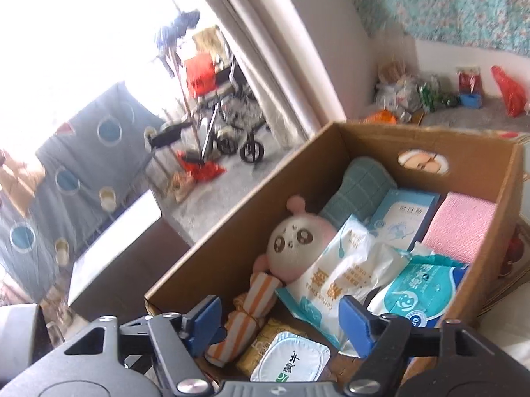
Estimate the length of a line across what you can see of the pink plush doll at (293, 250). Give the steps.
True size ≈ 9.3 cm
Edge pixels: (278, 278), (313, 214)
Apparent size = √((313 - 278)² + (278 - 214)²) = 73 px
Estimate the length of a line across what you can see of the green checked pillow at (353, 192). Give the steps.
True size ≈ 6.3 cm
Edge pixels: (341, 181), (375, 211)
Apparent size = √((375 - 341)² + (211 - 181)²) = 45 px
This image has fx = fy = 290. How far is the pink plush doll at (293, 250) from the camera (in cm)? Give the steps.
Distance from the camera = focal length · true size / apparent size = 290 · 9.3 / 73 = 36.9 cm
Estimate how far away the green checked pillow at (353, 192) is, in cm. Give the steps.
Distance from the camera = focal length · true size / apparent size = 290 · 6.3 / 45 = 40.6 cm
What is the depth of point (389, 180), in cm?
40.2
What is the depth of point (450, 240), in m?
0.299
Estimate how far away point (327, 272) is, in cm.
31.7
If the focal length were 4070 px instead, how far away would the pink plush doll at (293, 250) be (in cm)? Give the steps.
Distance from the camera = focal length · true size / apparent size = 4070 · 9.3 / 73 = 518.5 cm
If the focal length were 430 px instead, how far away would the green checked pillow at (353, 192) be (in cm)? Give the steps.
Distance from the camera = focal length · true size / apparent size = 430 · 6.3 / 45 = 60.2 cm
